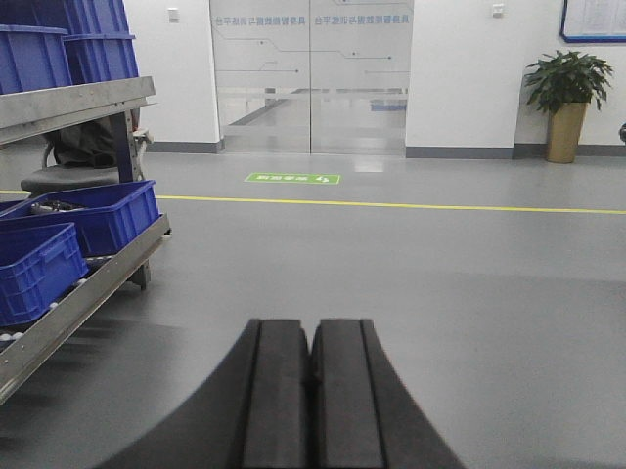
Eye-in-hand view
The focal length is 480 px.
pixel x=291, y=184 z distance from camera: 11.8 ft
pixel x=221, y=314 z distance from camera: 6.1 ft
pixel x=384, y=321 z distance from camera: 5.9 ft
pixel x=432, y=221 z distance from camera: 9.2 ft
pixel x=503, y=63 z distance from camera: 13.3 ft
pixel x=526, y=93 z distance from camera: 13.9 ft
